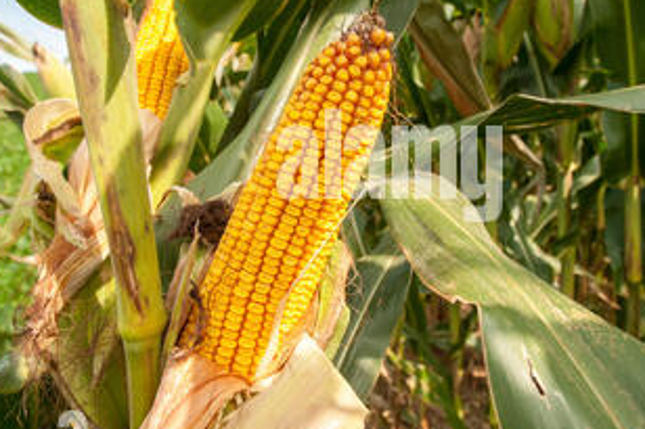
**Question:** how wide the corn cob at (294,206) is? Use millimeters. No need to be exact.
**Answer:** The corn cob at (294,206): about 46 mm.

